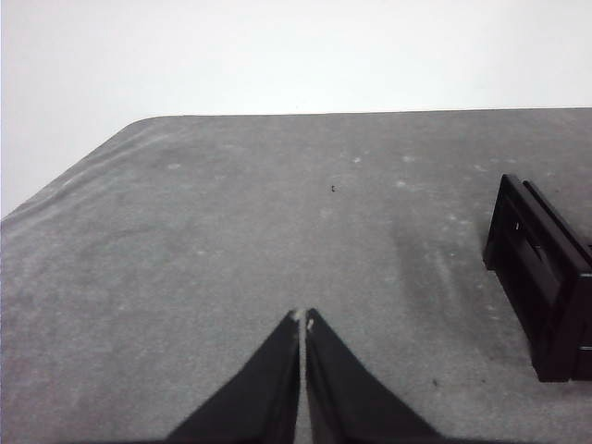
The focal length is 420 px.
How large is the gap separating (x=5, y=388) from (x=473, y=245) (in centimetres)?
36.1

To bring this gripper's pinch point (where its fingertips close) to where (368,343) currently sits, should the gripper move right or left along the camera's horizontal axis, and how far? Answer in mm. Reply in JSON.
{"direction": "right", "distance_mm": 42}

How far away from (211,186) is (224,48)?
292 millimetres

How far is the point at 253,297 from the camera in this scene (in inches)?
12.75

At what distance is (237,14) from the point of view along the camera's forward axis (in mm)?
645

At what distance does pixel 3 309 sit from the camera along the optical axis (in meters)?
0.326

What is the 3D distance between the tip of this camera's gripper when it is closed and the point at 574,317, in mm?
177

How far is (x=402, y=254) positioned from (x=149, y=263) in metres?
0.221

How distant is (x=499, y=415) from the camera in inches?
9.09

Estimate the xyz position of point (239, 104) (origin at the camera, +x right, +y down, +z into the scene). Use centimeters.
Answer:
(-10.8, -20.0, 71.0)

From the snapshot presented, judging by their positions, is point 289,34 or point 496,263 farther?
point 289,34

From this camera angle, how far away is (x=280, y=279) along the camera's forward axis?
1.116 ft

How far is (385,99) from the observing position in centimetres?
69.0

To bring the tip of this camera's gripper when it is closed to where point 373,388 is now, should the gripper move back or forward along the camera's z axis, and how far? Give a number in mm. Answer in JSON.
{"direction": "back", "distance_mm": 42}

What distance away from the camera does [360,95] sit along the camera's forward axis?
2.265 feet

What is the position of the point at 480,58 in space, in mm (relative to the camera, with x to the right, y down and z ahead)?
(274, -253, 652)

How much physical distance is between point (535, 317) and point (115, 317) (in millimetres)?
288

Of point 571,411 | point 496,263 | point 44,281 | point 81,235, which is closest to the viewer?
point 571,411

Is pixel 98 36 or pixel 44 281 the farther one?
pixel 98 36

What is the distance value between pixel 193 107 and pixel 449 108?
0.426m

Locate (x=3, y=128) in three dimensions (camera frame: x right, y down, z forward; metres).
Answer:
(-0.536, -0.169, 0.752)

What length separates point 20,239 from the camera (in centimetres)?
41.5

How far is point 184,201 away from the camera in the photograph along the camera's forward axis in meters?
0.466

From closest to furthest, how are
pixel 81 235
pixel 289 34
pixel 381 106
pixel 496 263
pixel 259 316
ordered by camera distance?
pixel 259 316
pixel 496 263
pixel 81 235
pixel 289 34
pixel 381 106

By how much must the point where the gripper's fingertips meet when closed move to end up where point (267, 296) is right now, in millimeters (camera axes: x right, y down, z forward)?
(-28, 28, 201)

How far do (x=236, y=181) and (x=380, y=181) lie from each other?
0.170m

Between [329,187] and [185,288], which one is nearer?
[185,288]
